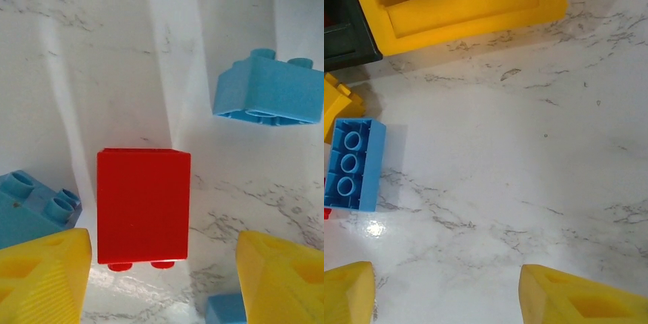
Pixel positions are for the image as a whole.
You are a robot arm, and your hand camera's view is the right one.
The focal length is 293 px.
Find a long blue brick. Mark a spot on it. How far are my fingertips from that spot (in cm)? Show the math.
Where the fingertips would meet: pixel (447, 278), depth ≈ 9.3 cm
Long blue brick: pixel (353, 165), depth ≈ 20.8 cm
Ahead = object depth - fingertip depth = 20.8 - 9.3 = 11.5 cm
Right of the fingertips ≈ -6.6 cm
Down from the fingertips ≈ -3.7 cm
Straight-line distance = √(ahead² + right² + down²) = √(11.5² + (-6.6)² + (-3.7)²) = 13.8 cm
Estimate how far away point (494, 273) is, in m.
0.180
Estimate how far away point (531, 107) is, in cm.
19.2
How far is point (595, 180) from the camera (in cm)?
17.3
